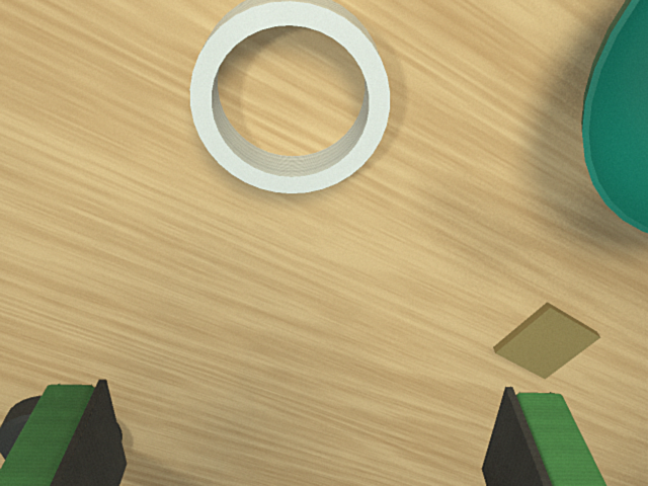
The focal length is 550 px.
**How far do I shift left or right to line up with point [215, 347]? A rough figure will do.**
7 centimeters left or so.

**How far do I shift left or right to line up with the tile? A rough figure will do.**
16 centimeters right or so.

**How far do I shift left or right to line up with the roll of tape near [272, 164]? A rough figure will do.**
2 centimeters left or so.

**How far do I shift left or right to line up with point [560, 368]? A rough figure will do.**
18 centimeters right or so.

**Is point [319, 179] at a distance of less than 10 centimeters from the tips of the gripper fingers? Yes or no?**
No

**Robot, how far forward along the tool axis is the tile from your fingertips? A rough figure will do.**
22 centimeters in the pointing direction.

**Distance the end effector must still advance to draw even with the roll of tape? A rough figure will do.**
Approximately 20 centimeters.

